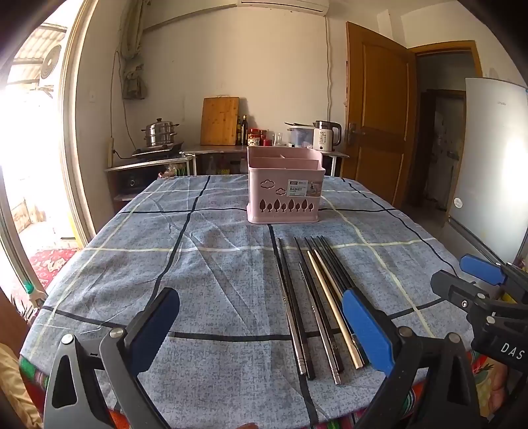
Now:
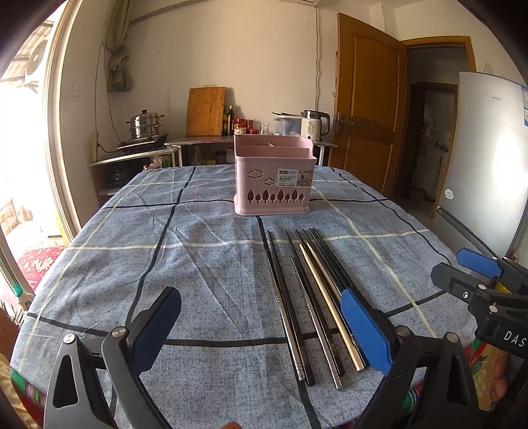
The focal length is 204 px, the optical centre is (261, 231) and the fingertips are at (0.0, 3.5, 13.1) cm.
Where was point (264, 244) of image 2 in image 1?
[274, 250]
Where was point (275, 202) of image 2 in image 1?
[286, 211]
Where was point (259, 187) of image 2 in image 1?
[271, 197]
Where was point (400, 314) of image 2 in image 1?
[401, 318]
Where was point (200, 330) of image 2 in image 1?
[212, 325]
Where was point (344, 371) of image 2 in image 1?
[343, 368]
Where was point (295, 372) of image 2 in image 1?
[297, 366]
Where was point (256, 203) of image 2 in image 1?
[268, 212]
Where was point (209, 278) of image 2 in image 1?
[222, 279]
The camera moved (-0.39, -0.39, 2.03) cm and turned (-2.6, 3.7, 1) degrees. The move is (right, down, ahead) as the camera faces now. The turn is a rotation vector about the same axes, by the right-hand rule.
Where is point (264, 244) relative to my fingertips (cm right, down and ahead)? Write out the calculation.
Same point in image 1: (274, 250)
Lens distortion: small
Corrected for the turn = (274, 250) rotated by (2.6, -3.7, -1) degrees = (261, 241)
Disparity in x = 261 - 264 = -3 px, too small to triangulate
Depth ≈ 29.8 cm
Right of the camera = (x - centre x) · depth / focal length = (264 - 261) · 29.8 / 204 = 0.4 cm
Down from the camera = (y - centre y) · depth / focal length = (244 - 231) · 29.8 / 204 = 1.9 cm
From the fingertips = (right, down, depth) - fingertips = (0.4, 1.9, 29.8) - (0.0, 3.5, 13.1) = (0.4, -1.6, 16.7) cm
Would closing now pinch that exact spot? no
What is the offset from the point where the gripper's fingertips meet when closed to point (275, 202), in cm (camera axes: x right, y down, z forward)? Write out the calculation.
Same point in image 1: (286, 211)
Lens distortion: small
Corrected for the turn = (286, 211) rotated by (2.6, -3.7, -1) degrees = (272, 201)
Disparity in x = 272 - 275 = -3 px, too small to triangulate
Depth ≈ 38.0 cm
Right of the camera = (x - centre x) · depth / focal length = (275 - 261) · 38.0 / 204 = 2.6 cm
Down from the camera = (y - centre y) · depth / focal length = (202 - 231) · 38.0 / 204 = -5.4 cm
From the fingertips = (right, down, depth) - fingertips = (2.6, -5.4, 38.0) - (0.0, 3.5, 13.1) = (2.6, -8.9, 24.9) cm
Would closing now pinch that exact spot? no
